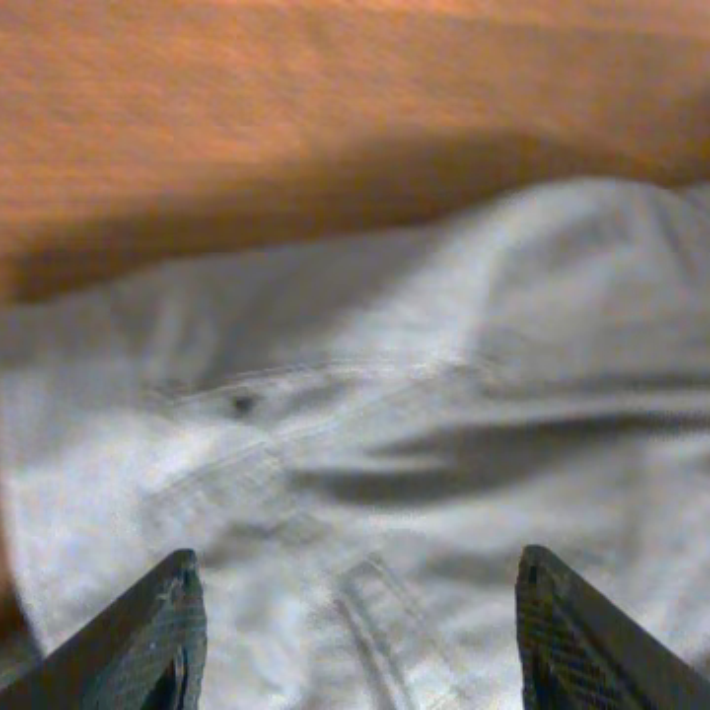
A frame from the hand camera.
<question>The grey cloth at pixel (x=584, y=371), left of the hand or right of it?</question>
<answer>Right</answer>
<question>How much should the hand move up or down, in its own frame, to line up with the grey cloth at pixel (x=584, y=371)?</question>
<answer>64 millimetres down</answer>
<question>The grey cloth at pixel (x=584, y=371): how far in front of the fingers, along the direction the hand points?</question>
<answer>192 millimetres</answer>
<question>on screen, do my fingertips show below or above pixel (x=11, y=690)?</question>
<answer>Above</answer>
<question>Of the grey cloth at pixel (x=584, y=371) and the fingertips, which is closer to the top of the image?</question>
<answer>The grey cloth at pixel (x=584, y=371)</answer>
